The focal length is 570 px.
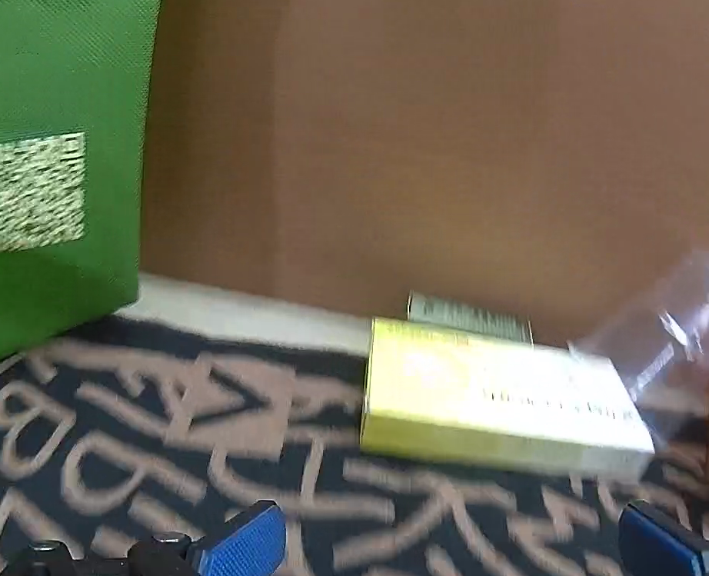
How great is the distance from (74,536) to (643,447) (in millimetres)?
213

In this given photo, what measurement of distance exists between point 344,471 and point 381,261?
0.106 metres

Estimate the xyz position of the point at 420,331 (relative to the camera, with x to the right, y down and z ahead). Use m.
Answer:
(0.029, 0.019, 0.250)

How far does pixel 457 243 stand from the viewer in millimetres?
258

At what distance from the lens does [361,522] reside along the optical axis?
18.1 cm

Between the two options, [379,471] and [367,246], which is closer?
[379,471]

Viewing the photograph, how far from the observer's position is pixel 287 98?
9.29 inches

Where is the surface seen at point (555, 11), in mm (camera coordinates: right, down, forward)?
(73, -112, 197)

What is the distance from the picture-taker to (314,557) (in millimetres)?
167

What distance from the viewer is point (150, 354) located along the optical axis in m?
0.236

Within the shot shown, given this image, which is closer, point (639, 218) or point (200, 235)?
point (639, 218)

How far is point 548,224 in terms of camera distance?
24.4cm

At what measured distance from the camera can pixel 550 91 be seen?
0.703 ft

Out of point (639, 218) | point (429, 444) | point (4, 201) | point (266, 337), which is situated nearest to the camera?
point (4, 201)

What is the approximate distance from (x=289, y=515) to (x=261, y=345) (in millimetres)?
94

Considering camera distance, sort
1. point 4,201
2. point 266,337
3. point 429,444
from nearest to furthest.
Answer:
point 4,201 < point 429,444 < point 266,337

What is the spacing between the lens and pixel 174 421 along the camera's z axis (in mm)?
207

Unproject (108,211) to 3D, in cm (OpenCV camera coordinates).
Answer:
(-9.5, -3.1, 20.4)

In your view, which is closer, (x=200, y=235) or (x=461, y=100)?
(x=461, y=100)

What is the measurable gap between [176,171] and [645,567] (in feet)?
0.813

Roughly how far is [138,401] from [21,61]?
134mm

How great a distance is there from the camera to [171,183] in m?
0.266

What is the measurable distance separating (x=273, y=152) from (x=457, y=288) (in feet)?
0.351
